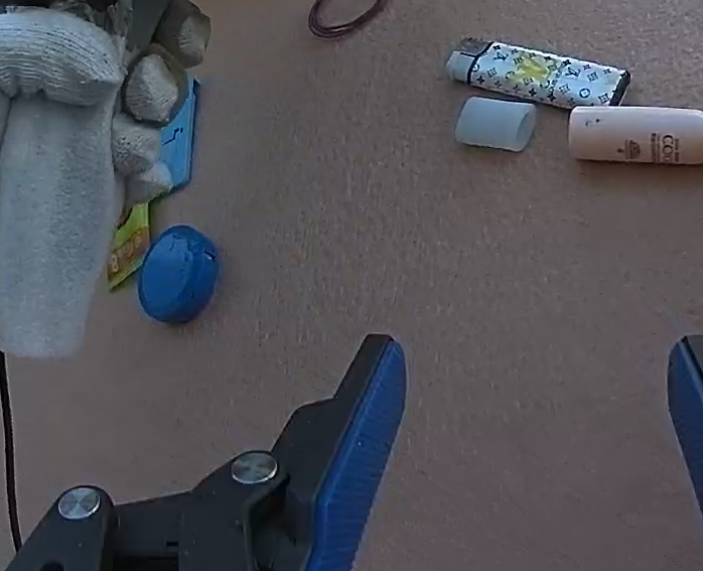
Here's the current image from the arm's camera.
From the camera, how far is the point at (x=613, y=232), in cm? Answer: I'd say 21.3 cm.
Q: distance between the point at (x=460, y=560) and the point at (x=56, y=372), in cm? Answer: My estimate is 27.9 cm.
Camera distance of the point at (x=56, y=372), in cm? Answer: I'd estimate 36.7 cm.
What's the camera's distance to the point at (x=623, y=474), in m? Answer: The depth is 0.186 m.
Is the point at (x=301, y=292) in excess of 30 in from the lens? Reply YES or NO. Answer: NO
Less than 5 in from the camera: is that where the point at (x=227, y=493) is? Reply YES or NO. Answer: YES
